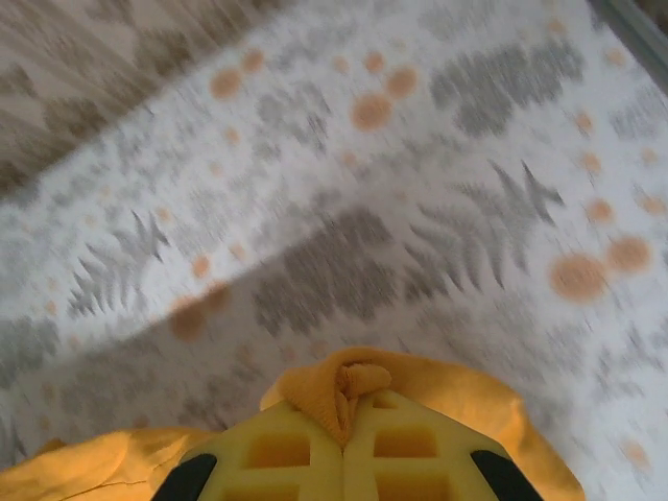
- From this vantage point, how far off is the spot at (307, 50), in millimeters? Leave out the unit.
= 438
- Can you measure the spot at (628, 30) to the spot at (374, 53), in millimeters? Leave out the unit.
= 223
- Which of the two, the spot at (379, 108) or the spot at (649, 128), is further from the camera?
= spot at (379, 108)
- Any idea how far the spot at (307, 50) is from the spot at (379, 108), in millimeters? Leave out the unit.
= 112
- Estimate the depth separation of the spot at (143, 154) relative to the spot at (374, 53). In millimeters, please. Leave out the unit.
= 68
